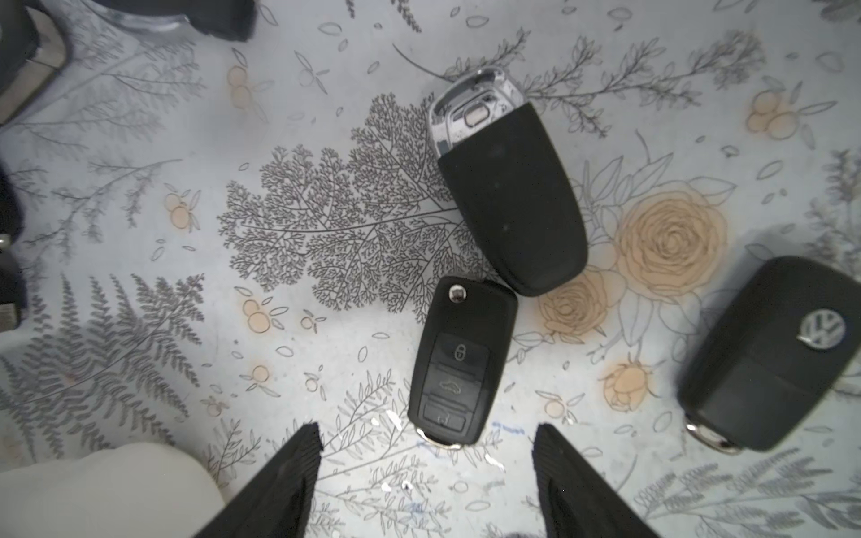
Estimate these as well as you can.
Q1. Would you say the badged fob located at (x=769, y=359) or the plain black fob located at (x=513, y=200) is farther from the gripper's fingertips?
A1. The badged fob.

Q2. which direction should the gripper slide sideways so it gets farther from the car key located at (x=461, y=359)?
A2. Left.

Q3. For reaching the plain black fob located at (x=513, y=200), does the car key located at (x=461, y=359) go up or down in the picture?
A3. Up.

